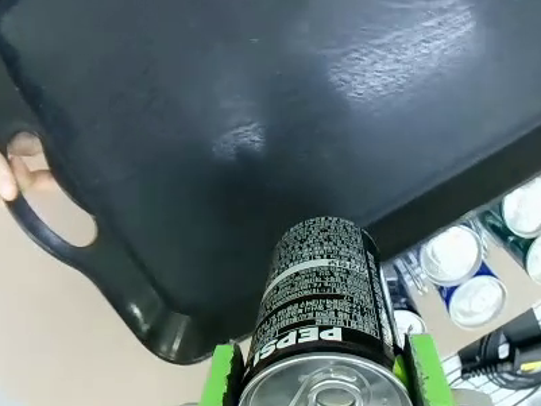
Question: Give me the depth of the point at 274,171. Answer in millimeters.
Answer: 305 millimeters.

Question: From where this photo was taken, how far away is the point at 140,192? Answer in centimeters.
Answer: 31.2 centimeters.

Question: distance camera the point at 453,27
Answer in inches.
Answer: 10.7 inches.

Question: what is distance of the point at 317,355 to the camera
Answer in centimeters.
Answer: 11.9 centimeters.

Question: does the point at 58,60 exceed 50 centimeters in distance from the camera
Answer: Nope.

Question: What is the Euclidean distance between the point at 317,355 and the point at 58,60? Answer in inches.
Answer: 10.1 inches.

